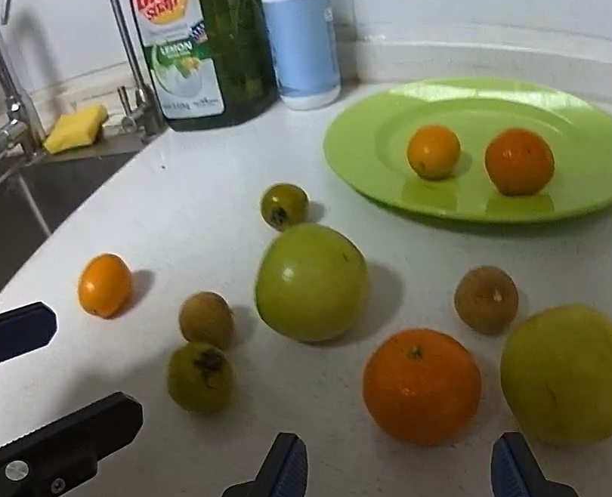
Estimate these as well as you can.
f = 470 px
Input: Which of these two is further from the camera: the spot at pixel x=20, y=447, the yellow-green apple at x=570, y=375?
Output: yellow-green apple at x=570, y=375
Input: Which of these two is further from the camera: the spot at pixel x=257, y=359, the spot at pixel x=204, y=272?
Output: spot at pixel x=204, y=272
Input: Which of these two is further from the camera: the spot at pixel x=355, y=35, the spot at pixel x=66, y=316?
Output: spot at pixel x=355, y=35
Input: Which of these two is further from the camera: the spot at pixel x=508, y=107, the spot at pixel x=453, y=70?
Output: spot at pixel x=453, y=70
Input: Tell me the distance between the yellow-green apple at x=570, y=375 and the spot at pixel x=508, y=107. Report lengths in millimeters. Leave out the unit.
Output: 290
Input: Taking depth into account, what's the distance between the spot at pixel x=20, y=447 and the spot at pixel x=66, y=316 in millimeters? Leave out the unit.
Output: 183
